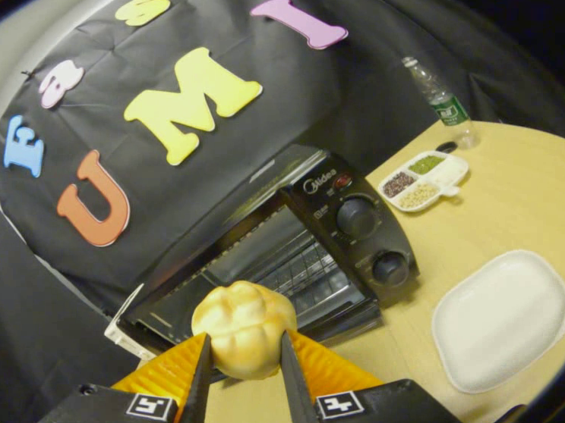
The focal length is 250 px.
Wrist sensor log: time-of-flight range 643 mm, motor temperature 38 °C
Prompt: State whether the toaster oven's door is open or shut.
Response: The toaster oven's door is shut.

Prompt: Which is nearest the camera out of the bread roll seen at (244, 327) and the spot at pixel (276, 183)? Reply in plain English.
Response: Of the bread roll seen at (244, 327) and the spot at pixel (276, 183), nearest the camera position is the bread roll seen at (244, 327).

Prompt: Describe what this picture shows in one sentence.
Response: A robot gripper with orange finger pads holds a bread roll in front of a black toaster oven on a light wooden table, with a white tray, a divided dish, a bottle and colourful letters on a black backdrop nearby.

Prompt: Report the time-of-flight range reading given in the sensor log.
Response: 643 mm

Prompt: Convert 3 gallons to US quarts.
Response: Three US gallons is equal to 12 US quarts.

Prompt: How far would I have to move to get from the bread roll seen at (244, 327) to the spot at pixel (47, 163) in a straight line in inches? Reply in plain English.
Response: The distance from the bread roll seen at (244, 327) to the spot at pixel (47, 163) is 40.1 in.

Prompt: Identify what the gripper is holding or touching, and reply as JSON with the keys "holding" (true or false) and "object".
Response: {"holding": true, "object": "bread roll"}

